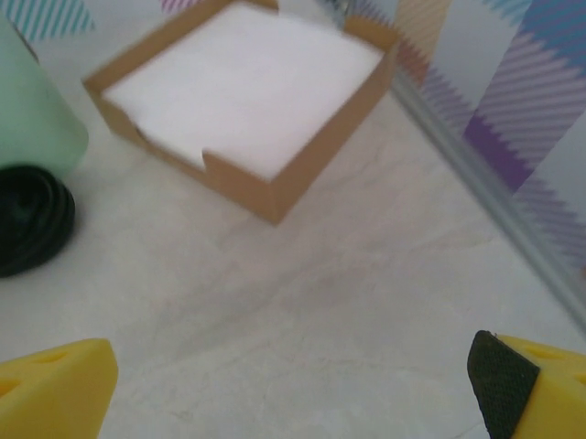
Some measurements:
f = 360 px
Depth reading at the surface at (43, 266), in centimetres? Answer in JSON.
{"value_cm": 27.6}
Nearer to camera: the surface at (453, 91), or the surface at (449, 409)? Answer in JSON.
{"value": "surface at (449, 409)"}
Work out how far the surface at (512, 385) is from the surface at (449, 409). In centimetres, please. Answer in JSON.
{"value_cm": 16.4}
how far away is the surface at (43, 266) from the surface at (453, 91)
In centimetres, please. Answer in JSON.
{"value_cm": 42.8}
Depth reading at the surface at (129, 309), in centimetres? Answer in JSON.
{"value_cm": 25.6}
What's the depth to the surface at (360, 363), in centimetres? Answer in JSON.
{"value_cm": 23.0}
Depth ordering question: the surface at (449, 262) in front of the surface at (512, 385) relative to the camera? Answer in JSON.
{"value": false}
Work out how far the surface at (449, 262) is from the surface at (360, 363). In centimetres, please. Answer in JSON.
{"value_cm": 10.1}
